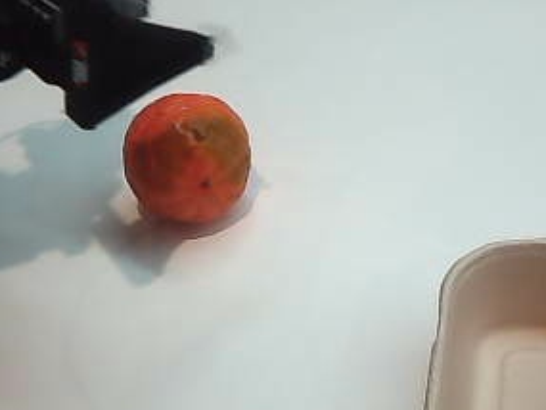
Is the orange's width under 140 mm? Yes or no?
yes
